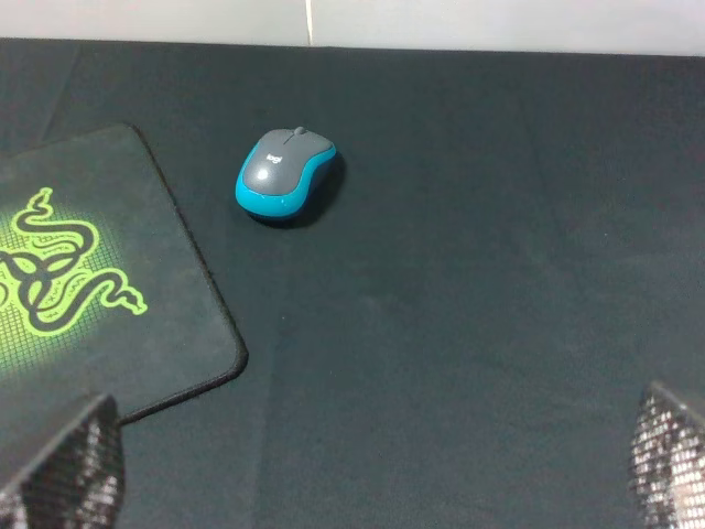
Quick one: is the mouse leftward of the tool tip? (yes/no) Yes
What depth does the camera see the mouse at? 19.2 in
